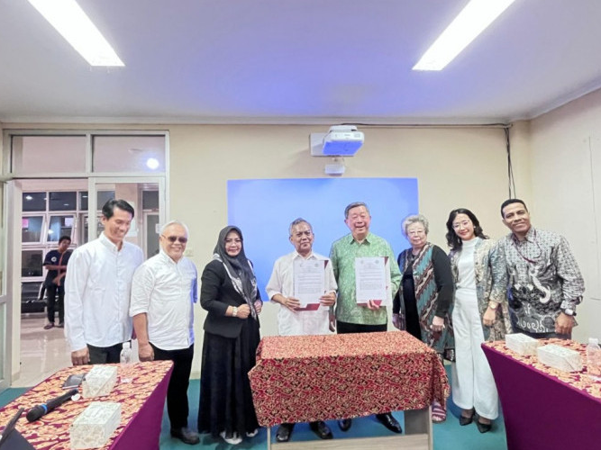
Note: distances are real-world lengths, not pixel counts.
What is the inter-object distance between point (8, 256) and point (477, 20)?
4.68 metres

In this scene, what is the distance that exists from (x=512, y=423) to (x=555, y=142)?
3.07m

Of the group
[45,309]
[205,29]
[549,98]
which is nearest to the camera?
[205,29]

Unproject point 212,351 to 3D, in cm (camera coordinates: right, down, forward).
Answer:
(-60, 85, 229)

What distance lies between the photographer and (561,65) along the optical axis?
2.78 m

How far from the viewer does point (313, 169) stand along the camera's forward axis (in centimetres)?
385

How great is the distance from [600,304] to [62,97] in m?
5.33

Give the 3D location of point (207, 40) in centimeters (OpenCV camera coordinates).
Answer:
(-62, -123, 226)

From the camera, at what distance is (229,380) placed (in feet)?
7.42

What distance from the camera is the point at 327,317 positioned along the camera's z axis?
2.45 metres

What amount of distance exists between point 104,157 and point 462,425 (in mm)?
4161

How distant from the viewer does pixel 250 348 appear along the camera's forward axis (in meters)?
2.35

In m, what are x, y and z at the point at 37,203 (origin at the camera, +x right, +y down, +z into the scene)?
(-5.80, -0.47, 7.47)

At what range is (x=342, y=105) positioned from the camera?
3.47m

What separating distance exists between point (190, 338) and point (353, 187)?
2373mm

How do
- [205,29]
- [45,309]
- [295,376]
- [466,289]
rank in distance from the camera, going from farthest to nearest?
1. [45,309]
2. [466,289]
3. [205,29]
4. [295,376]

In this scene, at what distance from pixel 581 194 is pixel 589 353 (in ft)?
8.01

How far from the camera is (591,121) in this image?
128 inches

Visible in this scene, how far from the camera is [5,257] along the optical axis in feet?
11.5

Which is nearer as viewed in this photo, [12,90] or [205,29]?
[205,29]

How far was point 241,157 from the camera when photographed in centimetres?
377

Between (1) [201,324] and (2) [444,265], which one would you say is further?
(1) [201,324]

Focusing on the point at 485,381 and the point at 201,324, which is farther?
the point at 201,324
